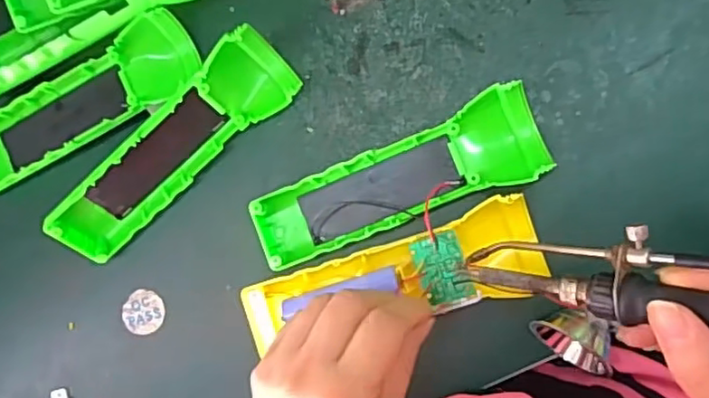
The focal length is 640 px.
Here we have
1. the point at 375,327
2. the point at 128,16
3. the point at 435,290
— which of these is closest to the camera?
the point at 375,327

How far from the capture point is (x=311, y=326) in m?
0.279

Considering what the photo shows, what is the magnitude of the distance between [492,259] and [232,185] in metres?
0.155

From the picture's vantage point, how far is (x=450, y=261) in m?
0.329

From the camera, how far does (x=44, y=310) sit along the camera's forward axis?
39.5 centimetres

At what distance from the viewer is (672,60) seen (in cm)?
33.9

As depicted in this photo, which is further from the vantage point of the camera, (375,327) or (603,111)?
(603,111)

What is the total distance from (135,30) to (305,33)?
0.098 m

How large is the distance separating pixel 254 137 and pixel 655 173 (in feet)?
0.733

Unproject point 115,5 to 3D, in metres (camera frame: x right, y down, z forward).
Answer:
(-0.135, -0.109, 0.359)

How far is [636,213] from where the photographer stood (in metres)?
0.341

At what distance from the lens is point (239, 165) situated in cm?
37.4

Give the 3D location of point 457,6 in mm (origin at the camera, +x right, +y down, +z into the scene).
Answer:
(58, -109, 359)

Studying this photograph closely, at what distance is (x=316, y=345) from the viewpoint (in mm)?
271

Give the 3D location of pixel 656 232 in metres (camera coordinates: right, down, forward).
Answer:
(0.162, 0.018, 0.341)

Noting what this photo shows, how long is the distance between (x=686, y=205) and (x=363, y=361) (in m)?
0.199

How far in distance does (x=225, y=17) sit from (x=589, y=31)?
21.0 centimetres

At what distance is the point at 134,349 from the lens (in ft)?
1.257

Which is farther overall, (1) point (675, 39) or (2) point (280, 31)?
(2) point (280, 31)

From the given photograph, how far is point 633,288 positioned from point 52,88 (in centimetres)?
33.8

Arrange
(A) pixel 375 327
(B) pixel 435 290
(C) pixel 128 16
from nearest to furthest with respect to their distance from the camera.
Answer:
(A) pixel 375 327 → (B) pixel 435 290 → (C) pixel 128 16

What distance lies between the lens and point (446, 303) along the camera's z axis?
1.080 ft

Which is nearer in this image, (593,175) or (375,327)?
(375,327)
